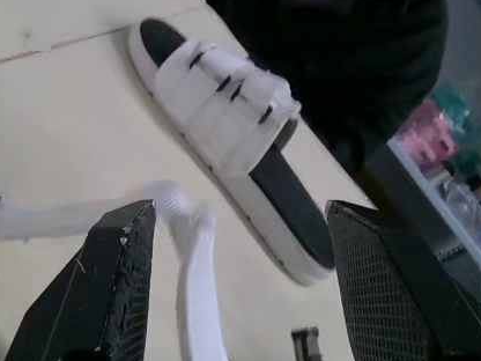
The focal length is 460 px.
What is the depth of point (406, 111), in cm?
84.3
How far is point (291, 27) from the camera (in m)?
0.834
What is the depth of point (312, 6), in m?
0.811
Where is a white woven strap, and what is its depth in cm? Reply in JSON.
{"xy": [230, 105], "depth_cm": 36.1}
